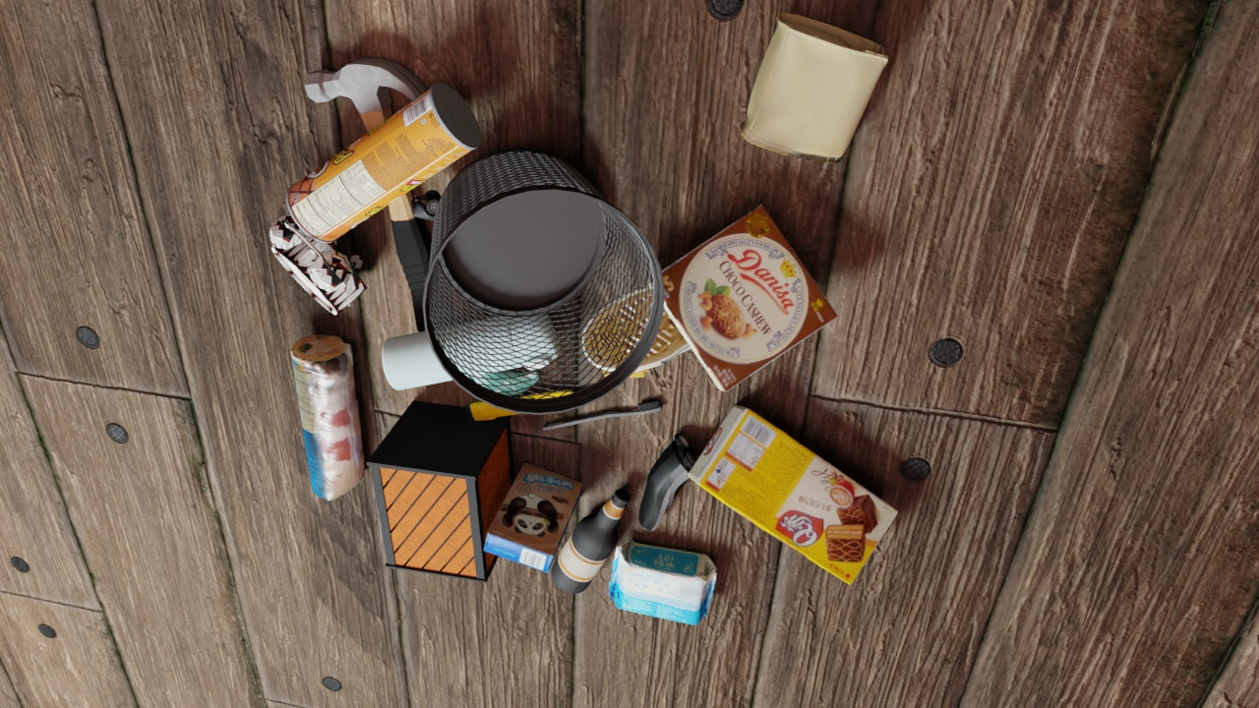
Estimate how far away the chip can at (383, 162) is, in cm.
96.5
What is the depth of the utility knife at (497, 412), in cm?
115.3
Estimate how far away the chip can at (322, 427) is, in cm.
121.3
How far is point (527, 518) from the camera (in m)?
1.152
